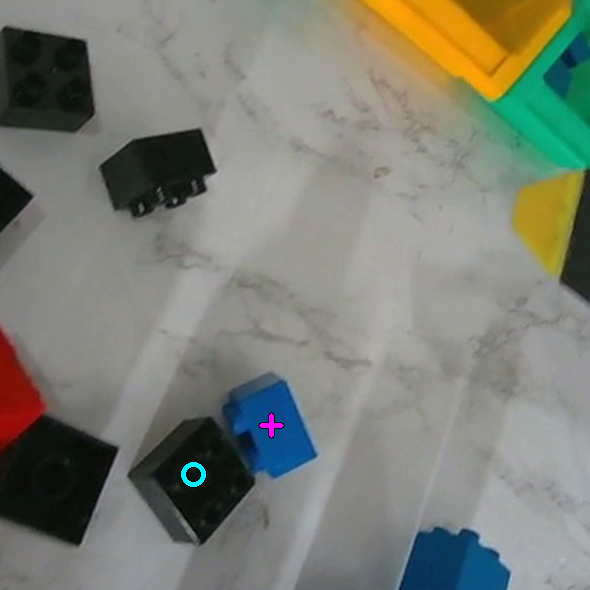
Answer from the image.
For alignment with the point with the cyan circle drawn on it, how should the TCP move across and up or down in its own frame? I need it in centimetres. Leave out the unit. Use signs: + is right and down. -3.8, 12.4
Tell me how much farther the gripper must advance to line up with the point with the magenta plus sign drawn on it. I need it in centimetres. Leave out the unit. 11.7
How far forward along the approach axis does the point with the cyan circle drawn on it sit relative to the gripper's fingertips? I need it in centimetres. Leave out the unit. 9.6
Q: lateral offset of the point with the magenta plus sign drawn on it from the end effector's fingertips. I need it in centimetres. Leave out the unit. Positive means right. -1.2
